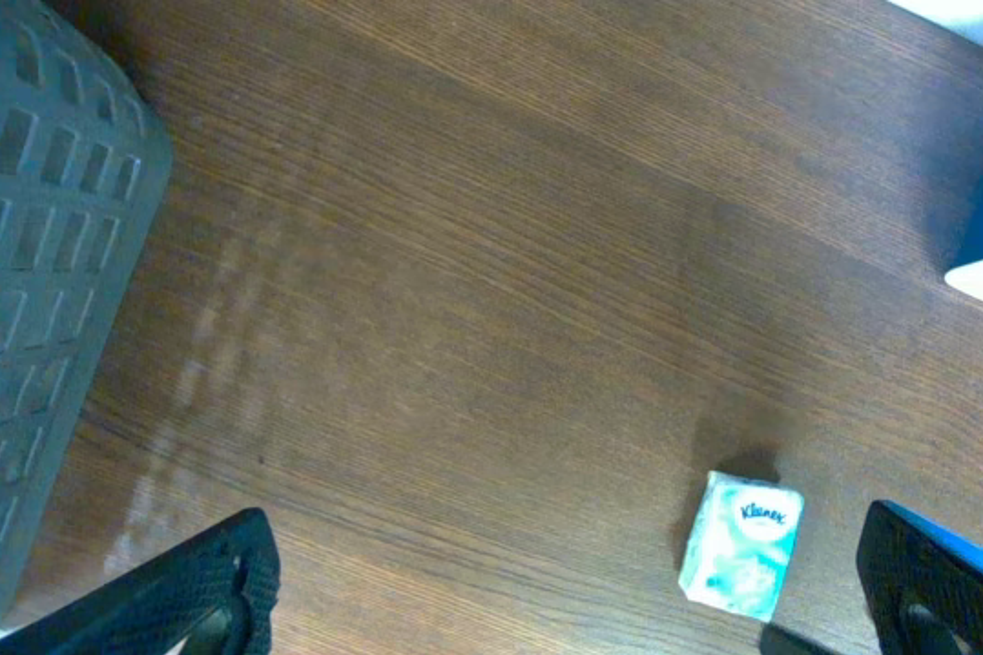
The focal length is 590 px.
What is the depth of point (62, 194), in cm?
24.3
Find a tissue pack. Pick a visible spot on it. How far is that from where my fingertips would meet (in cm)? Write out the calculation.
Where the fingertips would meet: at (567, 539), depth ≈ 9.5 cm
Tissue pack: at (743, 537), depth ≈ 33.0 cm
Ahead = object depth - fingertip depth = 33.0 - 9.5 = 23.5 cm
Right of the fingertips ≈ 9.6 cm
Down from the fingertips ≈ 8.2 cm
Straight-line distance = √(ahead² + right² + down²) = √(23.5² + 9.6² + 8.2²) = 26.7 cm
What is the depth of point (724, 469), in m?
0.362
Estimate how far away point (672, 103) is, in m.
0.350
